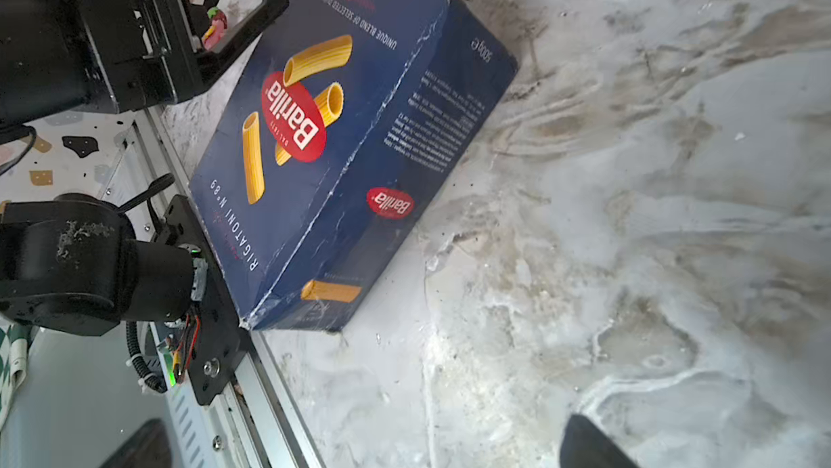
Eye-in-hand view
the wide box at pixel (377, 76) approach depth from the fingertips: 16.1 cm
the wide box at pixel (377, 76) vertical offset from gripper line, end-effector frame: up 3.1 cm
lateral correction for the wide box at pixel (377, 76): right 0.4 cm
